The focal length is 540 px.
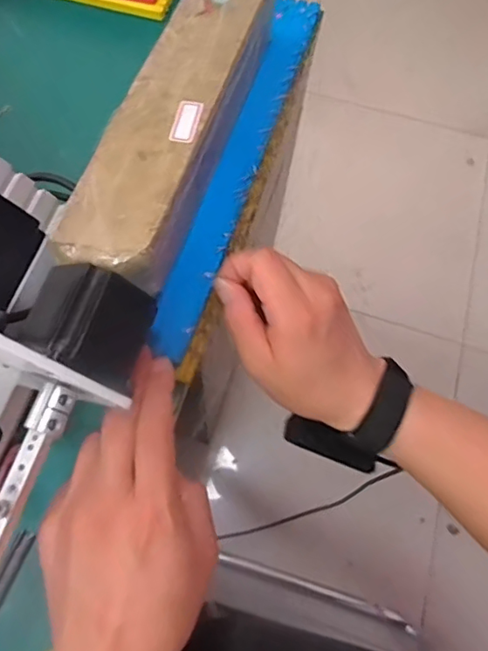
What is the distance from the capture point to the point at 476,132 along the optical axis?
54.45 inches

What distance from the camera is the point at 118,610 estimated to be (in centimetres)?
31.0

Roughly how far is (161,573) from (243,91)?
32.5 centimetres

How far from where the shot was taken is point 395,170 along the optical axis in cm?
146.0

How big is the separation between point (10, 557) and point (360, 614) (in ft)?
3.087

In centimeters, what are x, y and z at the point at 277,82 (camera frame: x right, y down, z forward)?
(2.8, -20.4, 43.2)

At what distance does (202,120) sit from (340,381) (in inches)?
7.51

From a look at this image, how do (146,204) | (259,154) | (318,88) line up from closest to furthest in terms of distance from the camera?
(146,204) < (259,154) < (318,88)

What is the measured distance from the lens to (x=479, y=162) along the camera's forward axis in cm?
132.1

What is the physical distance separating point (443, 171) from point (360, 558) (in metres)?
0.928

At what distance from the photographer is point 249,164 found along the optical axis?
15.49 inches

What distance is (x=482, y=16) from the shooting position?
149.0 cm

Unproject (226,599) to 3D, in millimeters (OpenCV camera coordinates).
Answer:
(-38, 520, 1132)

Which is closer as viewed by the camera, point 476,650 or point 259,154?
point 259,154

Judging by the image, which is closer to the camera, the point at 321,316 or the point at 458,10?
the point at 321,316

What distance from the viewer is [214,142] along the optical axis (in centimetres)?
36.1

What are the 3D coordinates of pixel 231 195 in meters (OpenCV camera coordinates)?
(-0.009, -0.096, 0.388)

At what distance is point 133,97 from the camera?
0.338 metres

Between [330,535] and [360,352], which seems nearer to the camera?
[360,352]

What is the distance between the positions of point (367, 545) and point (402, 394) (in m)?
0.849

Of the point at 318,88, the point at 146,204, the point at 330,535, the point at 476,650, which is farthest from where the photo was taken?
the point at 318,88

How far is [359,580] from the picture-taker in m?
1.152

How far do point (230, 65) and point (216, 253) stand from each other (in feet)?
0.430
